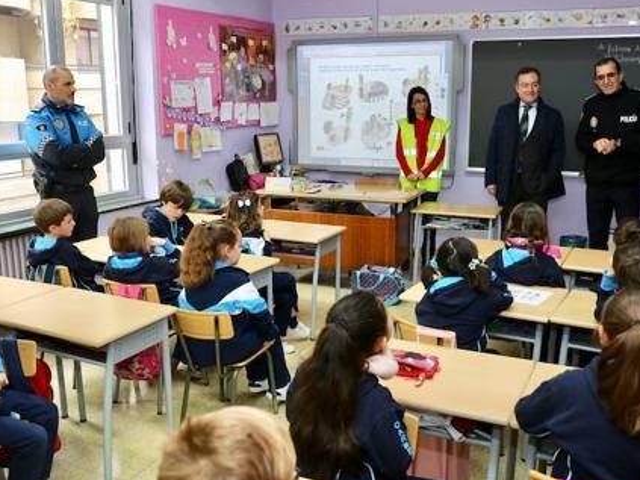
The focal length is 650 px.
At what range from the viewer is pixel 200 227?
298 cm

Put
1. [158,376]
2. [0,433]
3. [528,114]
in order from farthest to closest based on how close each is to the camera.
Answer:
[528,114] > [158,376] > [0,433]

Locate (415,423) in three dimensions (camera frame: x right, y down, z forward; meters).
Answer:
(0.27, 0.51, 1.82)

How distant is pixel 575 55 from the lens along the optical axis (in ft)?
17.8

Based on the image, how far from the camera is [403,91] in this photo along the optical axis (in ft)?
20.3

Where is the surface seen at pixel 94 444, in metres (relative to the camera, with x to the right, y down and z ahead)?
(-1.02, 0.93, 3.01)

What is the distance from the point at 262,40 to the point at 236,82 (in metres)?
0.62

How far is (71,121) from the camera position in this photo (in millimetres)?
4236

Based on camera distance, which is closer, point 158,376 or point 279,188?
point 158,376

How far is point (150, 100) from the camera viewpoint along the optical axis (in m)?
5.37

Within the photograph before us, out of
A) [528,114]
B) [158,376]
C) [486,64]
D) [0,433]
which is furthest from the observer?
[486,64]

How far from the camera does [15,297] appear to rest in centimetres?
297

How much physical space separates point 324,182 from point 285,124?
1149 mm

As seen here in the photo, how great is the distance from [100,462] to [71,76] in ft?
8.22

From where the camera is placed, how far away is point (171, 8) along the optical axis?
5410mm

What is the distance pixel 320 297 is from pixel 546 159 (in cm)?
207

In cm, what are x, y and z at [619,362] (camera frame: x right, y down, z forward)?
(70, 29, 149)

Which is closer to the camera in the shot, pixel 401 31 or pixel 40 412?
pixel 40 412

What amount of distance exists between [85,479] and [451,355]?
160cm

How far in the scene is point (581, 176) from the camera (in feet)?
18.5

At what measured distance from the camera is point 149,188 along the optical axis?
18.2 ft

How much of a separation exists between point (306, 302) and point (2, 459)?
2.89 meters

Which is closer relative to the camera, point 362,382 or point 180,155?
point 362,382
